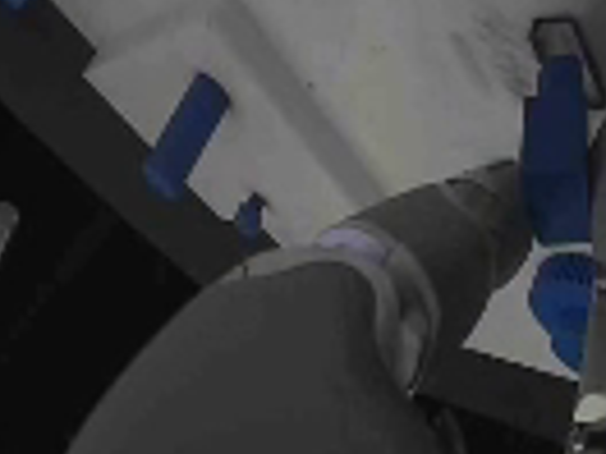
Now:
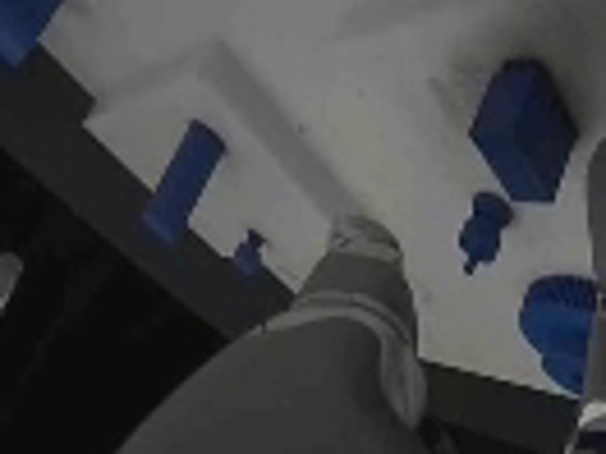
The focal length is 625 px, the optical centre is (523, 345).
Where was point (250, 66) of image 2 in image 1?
[260, 16]
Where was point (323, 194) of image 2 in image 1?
[331, 156]
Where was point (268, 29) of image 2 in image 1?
out of view
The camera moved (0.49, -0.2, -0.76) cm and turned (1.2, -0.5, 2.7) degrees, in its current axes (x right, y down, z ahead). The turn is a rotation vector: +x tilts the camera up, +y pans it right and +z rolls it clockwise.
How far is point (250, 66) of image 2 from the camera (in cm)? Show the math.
Match in image 1: (260, 16)
Lens distortion: too large to triangulate
Estimated depth ≈ 19.2 cm
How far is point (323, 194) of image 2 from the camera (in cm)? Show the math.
Match in image 1: (331, 156)
Lens distortion: too large to triangulate
Estimated depth ≈ 23.1 cm
